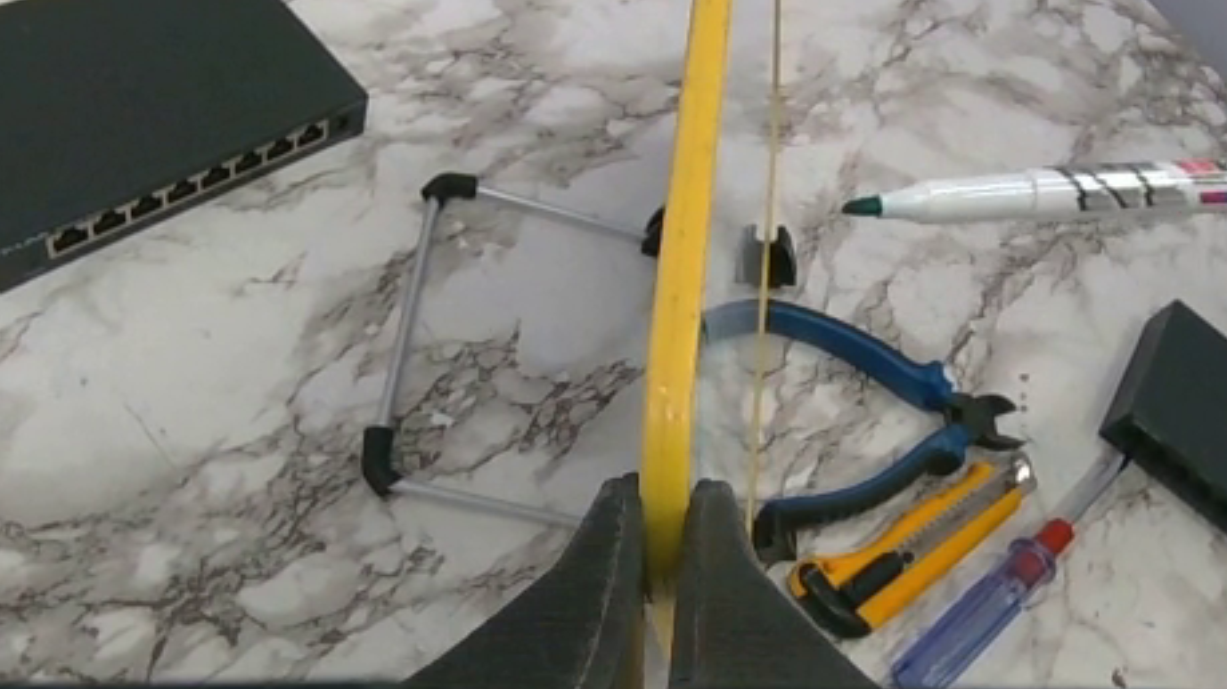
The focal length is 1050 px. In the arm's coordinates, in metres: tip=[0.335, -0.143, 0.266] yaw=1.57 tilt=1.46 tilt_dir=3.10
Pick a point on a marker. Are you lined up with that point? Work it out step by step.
Marker: pixel (1070, 193)
Where the gripper would land if lowered vertically: (672, 505)
Gap right in the image ≈ 0.066 m
Gap up in the image ≈ 0.062 m
Image right, in the arm's axes = (cos(yaw), sin(yaw)) = (cos(1.57), sin(1.57)) = (0.001, 1.000)
Image up, in the arm's axes = (-sin(yaw), cos(yaw)) = (-1.000, 0.001)
Move = gap right × image right + gap up × image up = 0.066 × (0.001, 1.000) + 0.062 × (-1.000, 0.001) = (-0.062, 0.066) m
New position = tip + move = (0.335, -0.143) + (-0.062, 0.066) = (0.273, -0.077) m
Distance to move = √((-0.062)² + 0.066²) = 0.091 m
Lined up (within 0.02 m)? 0.091 ≥ 0.02, so no
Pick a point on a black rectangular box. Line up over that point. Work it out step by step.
Black rectangular box: pixel (54, 121)
Where the gripper would land if lowered vertically: (672, 505)
Gap right in the image ≈ -0.180 m
Gap up in the image ≈ 0.228 m
Image right, in the arm's axes = (cos(yaw), sin(yaw)) = (cos(1.57), sin(1.57)) = (0.001, 1.000)
Image up, in the arm's axes = (-sin(yaw), cos(yaw)) = (-1.000, 0.001)
Move = gap right × image right + gap up × image up = -0.180 × (0.001, 1.000) + 0.228 × (-1.000, 0.001) = (-0.228, -0.180) m
New position = tip + move = (0.335, -0.143) + (-0.228, -0.180) = (0.107, -0.323) m
Distance to move = √((-0.228)² + (-0.180)²) = 0.290 m
Lined up before moving (within 0.02 m)? 0.290 ≥ 0.02, so no
